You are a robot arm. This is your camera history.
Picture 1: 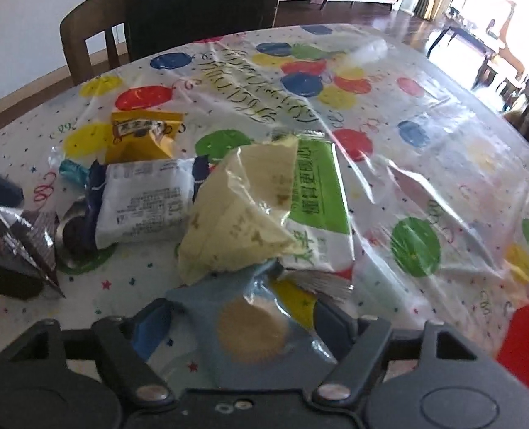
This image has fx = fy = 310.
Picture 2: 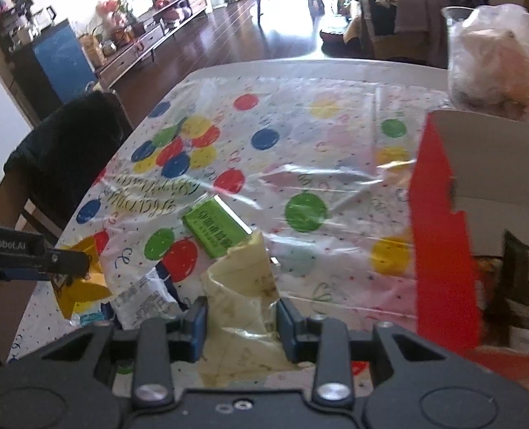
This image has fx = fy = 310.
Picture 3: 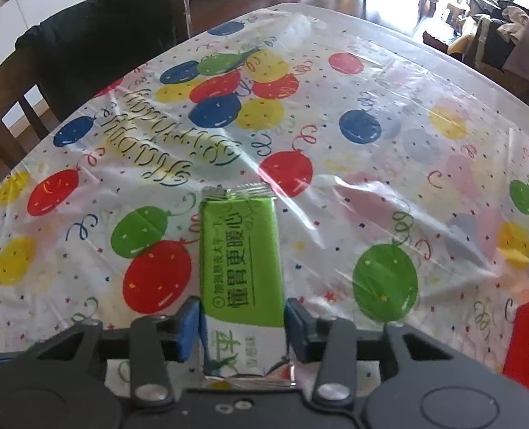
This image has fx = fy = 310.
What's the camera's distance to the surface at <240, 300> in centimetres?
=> 13.7
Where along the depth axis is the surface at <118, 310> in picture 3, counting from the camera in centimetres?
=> 16.6
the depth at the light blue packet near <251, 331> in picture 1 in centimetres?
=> 14.2
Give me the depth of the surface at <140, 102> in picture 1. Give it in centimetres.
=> 25.0
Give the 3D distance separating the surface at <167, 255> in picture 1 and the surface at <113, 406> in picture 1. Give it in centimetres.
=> 13.6
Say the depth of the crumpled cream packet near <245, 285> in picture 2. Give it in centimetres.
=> 13.8
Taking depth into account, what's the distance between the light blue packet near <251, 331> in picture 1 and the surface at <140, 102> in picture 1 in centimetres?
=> 21.9
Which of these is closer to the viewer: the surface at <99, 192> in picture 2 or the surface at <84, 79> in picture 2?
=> surface at <99, 192> in picture 2
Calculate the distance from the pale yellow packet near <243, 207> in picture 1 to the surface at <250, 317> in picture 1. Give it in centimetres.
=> 5.4
